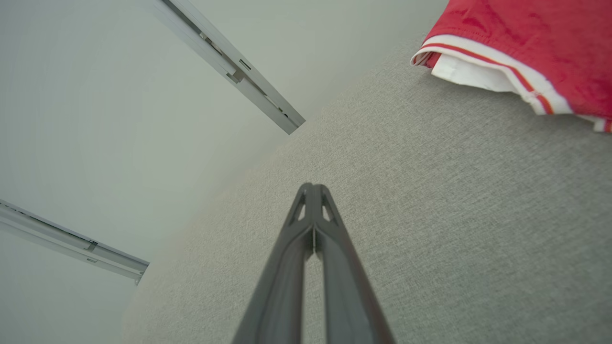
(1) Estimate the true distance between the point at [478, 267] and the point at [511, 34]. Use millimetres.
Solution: 163 mm.
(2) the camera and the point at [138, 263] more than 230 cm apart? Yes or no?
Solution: No.
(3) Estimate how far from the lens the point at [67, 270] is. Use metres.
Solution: 0.923 m.
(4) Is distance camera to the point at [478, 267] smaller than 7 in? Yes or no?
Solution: Yes.
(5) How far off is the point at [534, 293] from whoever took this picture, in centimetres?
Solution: 10.8 cm.
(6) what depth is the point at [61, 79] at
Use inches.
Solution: 25.0 in.
